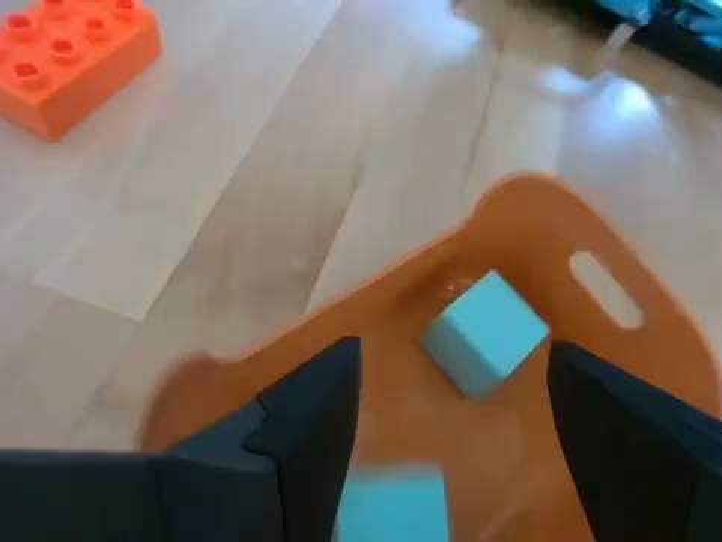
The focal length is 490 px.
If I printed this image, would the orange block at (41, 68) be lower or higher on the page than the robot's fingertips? Higher
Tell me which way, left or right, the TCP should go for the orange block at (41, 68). Left
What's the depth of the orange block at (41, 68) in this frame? 16.8 cm
